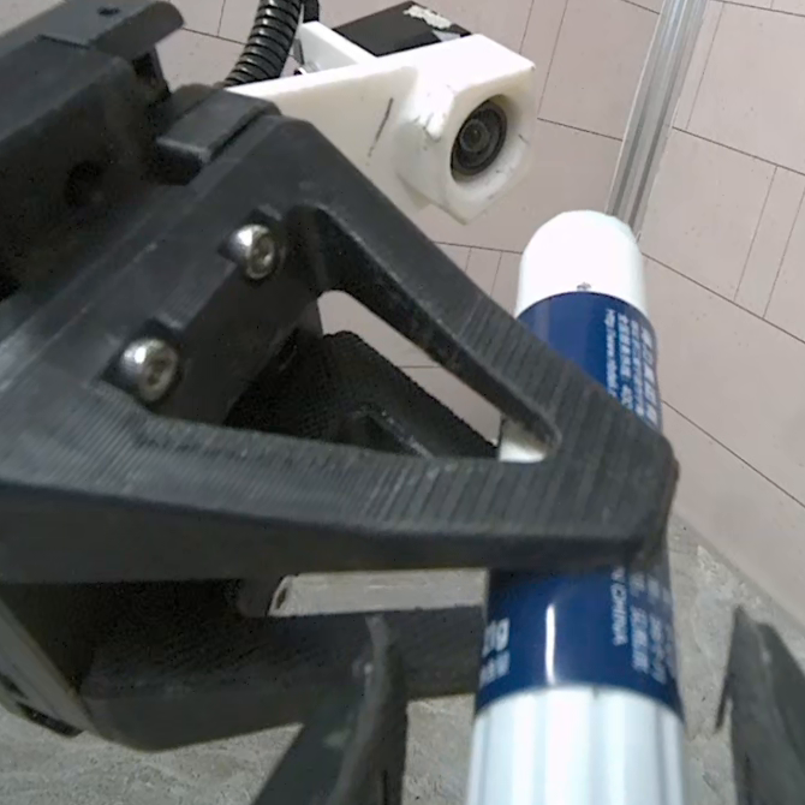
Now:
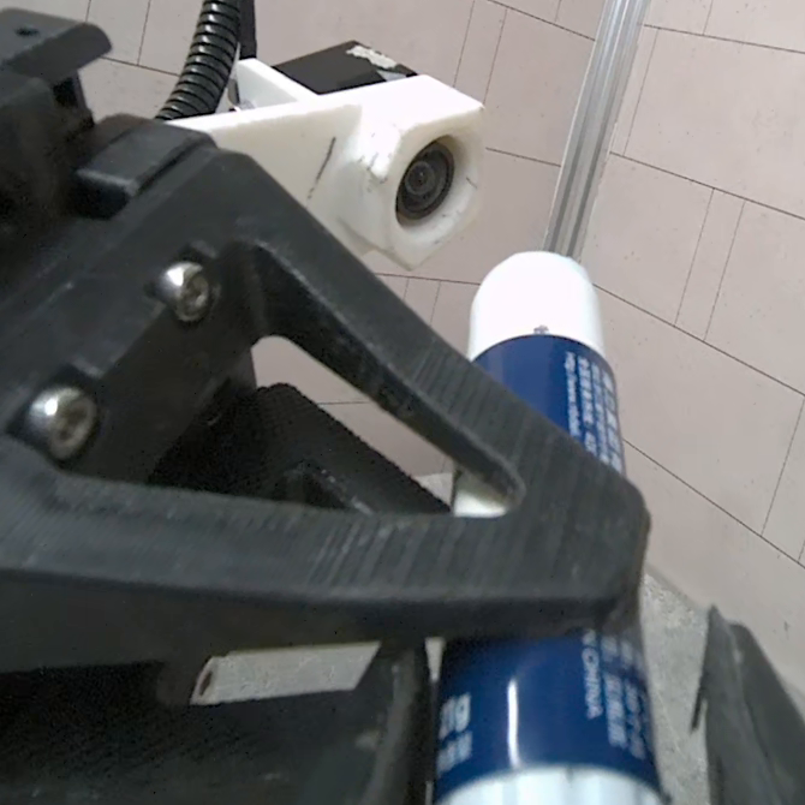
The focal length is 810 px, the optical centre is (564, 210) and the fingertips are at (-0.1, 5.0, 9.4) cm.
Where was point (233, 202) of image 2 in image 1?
[296, 167]
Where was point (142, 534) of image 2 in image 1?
[220, 468]
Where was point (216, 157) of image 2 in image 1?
[280, 125]
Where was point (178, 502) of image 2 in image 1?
[250, 443]
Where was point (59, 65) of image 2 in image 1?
[138, 41]
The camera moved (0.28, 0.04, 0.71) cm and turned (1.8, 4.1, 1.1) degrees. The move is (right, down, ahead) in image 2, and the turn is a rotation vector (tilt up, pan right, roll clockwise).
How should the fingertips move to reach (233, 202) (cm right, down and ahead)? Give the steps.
In image 1: (296, 167)
Lens distortion: small
Corrected for the turn = (296, 167) rotated by (-1.8, -4.1, -1.1) degrees = (230, 198)
Shift in y = 198 - 202 = -4 px, too small to triangulate
Depth by eye ~ 11.3 cm
Right of the camera = (x - centre x) * depth / focal length = (233 - 564) * 11.3 / 810 = -4.6 cm
Down from the camera = (y - centre y) * depth / focal length = (202 - 210) * 11.3 / 810 = -0.1 cm
Offset = (right, down, depth) - fingertips = (-4.6, -0.1, 11.3) - (-0.1, 5.0, 9.4) = (-4.5, -5.1, 1.9) cm
Between the fingers? no
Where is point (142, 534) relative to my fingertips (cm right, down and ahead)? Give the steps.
In image 1: (220, 468)
Lens distortion: small
Corrected for the turn = (220, 468) rotated by (-1.8, -4.1, -1.1) degrees = (151, 513)
Shift in y = 513 - 534 = -21 px
Pixels from centre = 513 - 210 = 303 px
Depth = (focal length * move down - pixels from centre * move ahead) / shift = (810 * 0.04 - 303 * 0.71) / (-21) = (32.4 - 215.13) / (-21) = -182.73 / (-21) = 8.7 cm
Right of the camera ~ -4.5 cm
Down from the camera ~ 3.2 cm
Offset = (right, down, depth) - fingertips = (-4.5, 3.2, 8.7) - (-0.1, 5.0, 9.4) = (-4.4, -1.8, -0.7) cm
Between the fingers? no
